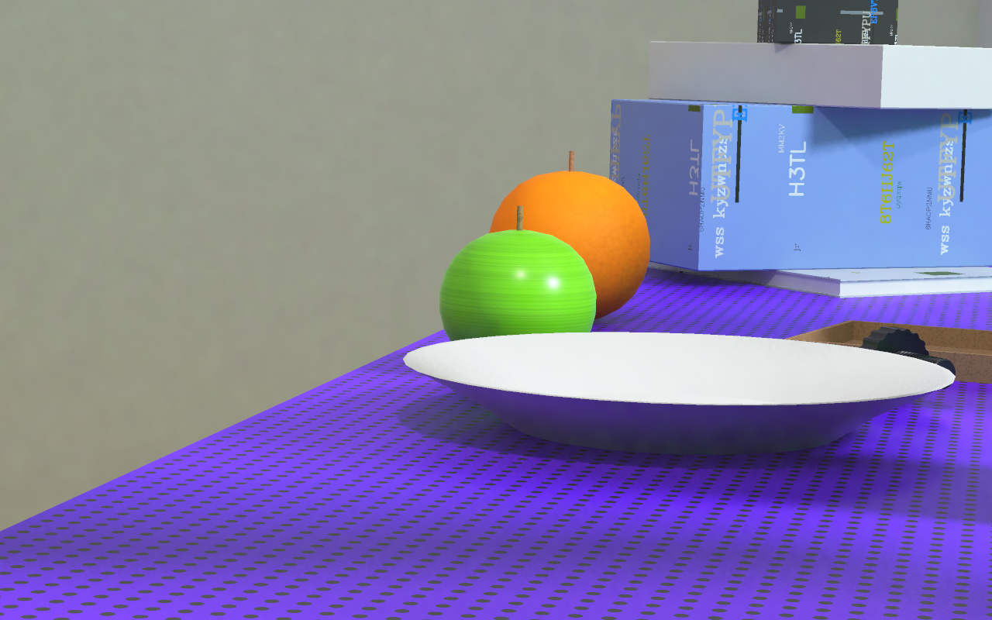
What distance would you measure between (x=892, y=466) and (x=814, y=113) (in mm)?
624

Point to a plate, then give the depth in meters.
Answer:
[678,381], 0.905 meters

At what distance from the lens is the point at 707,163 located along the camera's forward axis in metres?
1.346

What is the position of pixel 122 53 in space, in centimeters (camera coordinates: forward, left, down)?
(411.1, 65.2, -44.9)

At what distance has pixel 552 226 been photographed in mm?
1133

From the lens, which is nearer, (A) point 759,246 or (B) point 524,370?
(B) point 524,370

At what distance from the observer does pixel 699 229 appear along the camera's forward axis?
1348 mm

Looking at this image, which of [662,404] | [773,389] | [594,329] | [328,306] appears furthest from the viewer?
[328,306]

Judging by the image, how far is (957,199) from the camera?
1.415 metres

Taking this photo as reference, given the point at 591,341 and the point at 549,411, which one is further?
the point at 591,341

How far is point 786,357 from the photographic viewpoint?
2.985 feet

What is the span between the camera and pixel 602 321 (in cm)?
117.8

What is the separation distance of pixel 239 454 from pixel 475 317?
0.200 metres

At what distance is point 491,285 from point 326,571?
35.6cm

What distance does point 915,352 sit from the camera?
3.021ft

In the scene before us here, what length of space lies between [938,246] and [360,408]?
63.4 centimetres

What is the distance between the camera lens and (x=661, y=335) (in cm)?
93.3

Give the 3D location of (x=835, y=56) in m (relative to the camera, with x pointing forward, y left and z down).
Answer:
(1.355, -0.195, -0.146)
